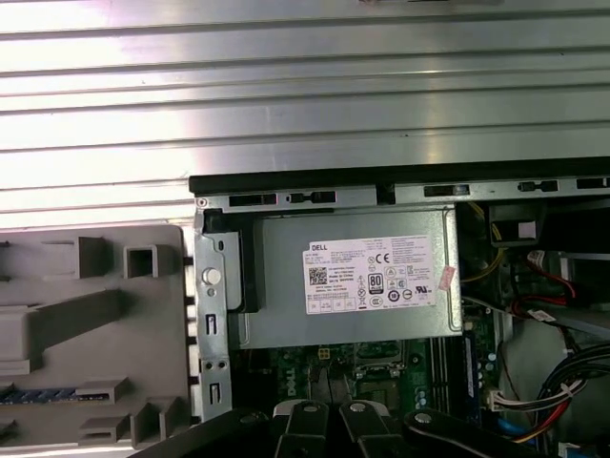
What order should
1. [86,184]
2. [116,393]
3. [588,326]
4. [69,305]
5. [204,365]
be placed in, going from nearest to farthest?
[204,365] → [588,326] → [69,305] → [116,393] → [86,184]

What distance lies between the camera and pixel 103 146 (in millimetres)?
384

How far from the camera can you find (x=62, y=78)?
386 mm

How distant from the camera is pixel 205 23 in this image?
1.277ft

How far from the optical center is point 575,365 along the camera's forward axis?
0.32 m

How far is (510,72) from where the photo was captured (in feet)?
1.29

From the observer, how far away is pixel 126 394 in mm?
369

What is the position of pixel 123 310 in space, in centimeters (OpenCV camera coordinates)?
(-17.9, 7.6, 37.3)

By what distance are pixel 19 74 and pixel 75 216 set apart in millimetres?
158

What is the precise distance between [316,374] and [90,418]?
228 millimetres

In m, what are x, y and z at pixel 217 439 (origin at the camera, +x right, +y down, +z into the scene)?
(-0.019, 0.046, 0.085)

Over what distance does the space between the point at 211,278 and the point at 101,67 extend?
12.13 inches

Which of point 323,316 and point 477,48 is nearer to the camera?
point 323,316

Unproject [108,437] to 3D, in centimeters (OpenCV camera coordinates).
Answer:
(-18.2, 18.9, 34.8)

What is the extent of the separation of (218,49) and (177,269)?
23.1 cm

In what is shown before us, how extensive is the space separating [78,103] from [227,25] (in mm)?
174

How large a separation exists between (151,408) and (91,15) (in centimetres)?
40.1

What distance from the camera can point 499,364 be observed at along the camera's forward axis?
1.224 feet

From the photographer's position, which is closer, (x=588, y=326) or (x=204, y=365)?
(x=204, y=365)

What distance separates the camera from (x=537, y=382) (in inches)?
14.86

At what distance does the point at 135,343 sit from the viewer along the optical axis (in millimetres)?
372

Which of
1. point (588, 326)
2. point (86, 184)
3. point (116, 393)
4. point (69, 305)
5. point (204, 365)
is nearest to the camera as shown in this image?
point (204, 365)

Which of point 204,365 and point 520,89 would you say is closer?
point 204,365
